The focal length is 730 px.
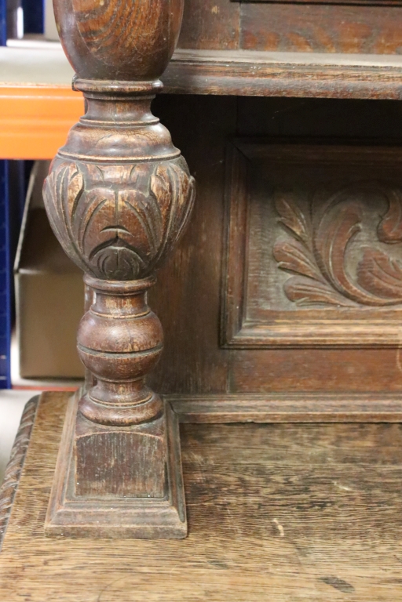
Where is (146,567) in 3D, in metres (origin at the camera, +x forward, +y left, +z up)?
(0.72, 0.05, -0.27)

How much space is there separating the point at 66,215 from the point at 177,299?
0.33 metres

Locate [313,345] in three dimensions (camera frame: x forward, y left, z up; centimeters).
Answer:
(101, -16, -6)

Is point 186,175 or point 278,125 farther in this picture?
point 278,125

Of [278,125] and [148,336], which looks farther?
[278,125]

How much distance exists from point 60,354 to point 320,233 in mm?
697

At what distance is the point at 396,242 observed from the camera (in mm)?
1012

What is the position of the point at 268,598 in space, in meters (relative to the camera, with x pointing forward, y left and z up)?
(0.68, -0.06, -0.28)

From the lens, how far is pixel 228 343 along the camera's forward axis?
1.00 meters

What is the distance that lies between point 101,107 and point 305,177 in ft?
1.22

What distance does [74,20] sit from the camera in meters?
0.63

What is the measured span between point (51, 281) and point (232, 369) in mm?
541

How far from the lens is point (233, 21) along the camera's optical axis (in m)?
0.82

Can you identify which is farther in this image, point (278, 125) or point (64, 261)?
point (64, 261)

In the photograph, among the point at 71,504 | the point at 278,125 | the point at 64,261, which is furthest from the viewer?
the point at 64,261

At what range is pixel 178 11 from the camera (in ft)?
2.16

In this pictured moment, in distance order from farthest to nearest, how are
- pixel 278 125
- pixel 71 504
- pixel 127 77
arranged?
pixel 278 125 > pixel 71 504 > pixel 127 77

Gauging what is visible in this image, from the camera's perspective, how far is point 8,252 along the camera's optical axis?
1522 millimetres

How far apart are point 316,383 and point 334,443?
0.33 feet

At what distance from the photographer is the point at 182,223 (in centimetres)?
70

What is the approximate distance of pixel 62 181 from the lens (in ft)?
2.17

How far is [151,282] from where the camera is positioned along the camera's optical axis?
72 centimetres

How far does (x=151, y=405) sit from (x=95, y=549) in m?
0.16
